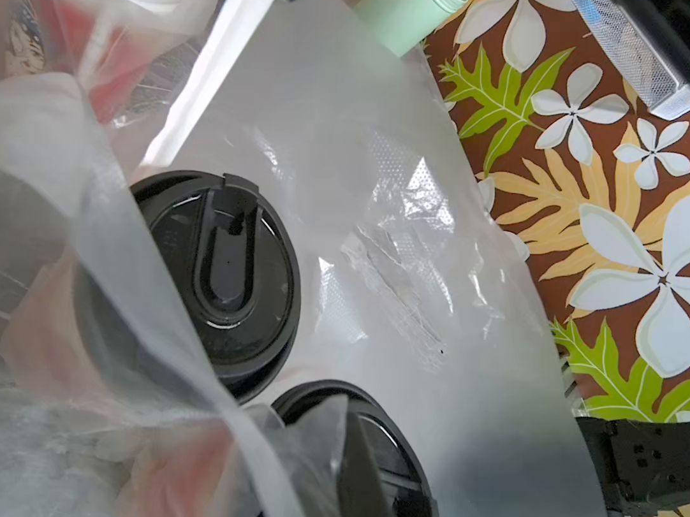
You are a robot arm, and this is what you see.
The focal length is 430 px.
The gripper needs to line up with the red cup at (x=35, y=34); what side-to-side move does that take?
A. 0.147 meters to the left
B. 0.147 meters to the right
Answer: A
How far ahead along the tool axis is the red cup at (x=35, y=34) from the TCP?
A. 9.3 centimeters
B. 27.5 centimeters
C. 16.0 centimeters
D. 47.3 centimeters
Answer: C
